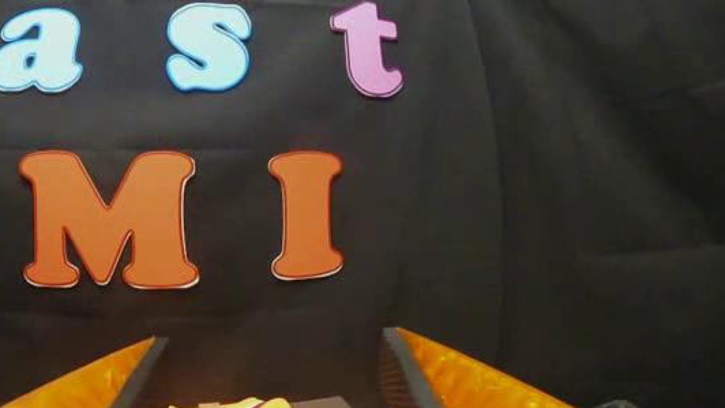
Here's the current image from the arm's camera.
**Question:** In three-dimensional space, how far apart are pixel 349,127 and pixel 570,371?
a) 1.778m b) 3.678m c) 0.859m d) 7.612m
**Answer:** c

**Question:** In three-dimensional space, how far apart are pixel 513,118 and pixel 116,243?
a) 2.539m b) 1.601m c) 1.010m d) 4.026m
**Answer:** c

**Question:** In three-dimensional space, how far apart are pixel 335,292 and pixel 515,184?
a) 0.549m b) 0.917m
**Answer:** a

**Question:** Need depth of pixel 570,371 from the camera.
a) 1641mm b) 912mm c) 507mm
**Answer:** b

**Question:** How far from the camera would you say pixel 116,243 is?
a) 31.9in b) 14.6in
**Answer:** a

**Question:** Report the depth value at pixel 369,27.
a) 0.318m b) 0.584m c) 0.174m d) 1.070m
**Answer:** d

